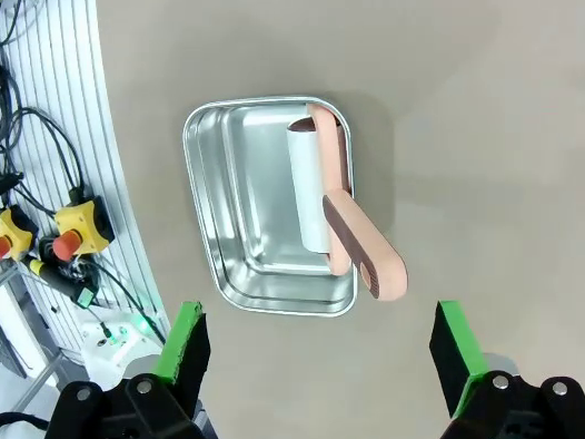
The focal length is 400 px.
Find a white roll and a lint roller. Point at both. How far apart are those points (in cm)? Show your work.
White roll: pixel (303, 147), depth: about 28.5 cm
Lint roller: pixel (335, 228), depth: about 25.9 cm
Offset in the image plane: about 6.1 cm
Depth offset = 28.5 - 25.9 = 2.6 cm
Distance = sqrt(offset in the image plane^2 + depth offset^2) = sqrt(6.1^2 + 2.6^2) = 6.6 cm
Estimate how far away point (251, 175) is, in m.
0.356
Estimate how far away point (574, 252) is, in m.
0.329
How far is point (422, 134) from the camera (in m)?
0.314
